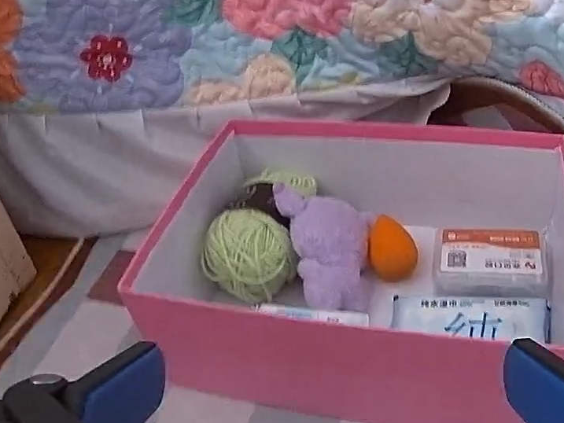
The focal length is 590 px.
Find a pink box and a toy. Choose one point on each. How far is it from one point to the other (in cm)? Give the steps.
Pink box: pixel (429, 176), depth ~ 48.4 cm
Toy: pixel (394, 251), depth ~ 46.2 cm
Gap in the image plane ~ 6.8 cm
Depth gap = 48.4 - 46.2 = 2.2 cm
Distance = sqrt(gap in the image plane**2 + depth gap**2) = sqrt(6.8**2 + 2.2**2) = 7.1 cm
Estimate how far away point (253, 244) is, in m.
0.438
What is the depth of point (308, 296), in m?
0.431
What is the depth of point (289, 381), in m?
0.371
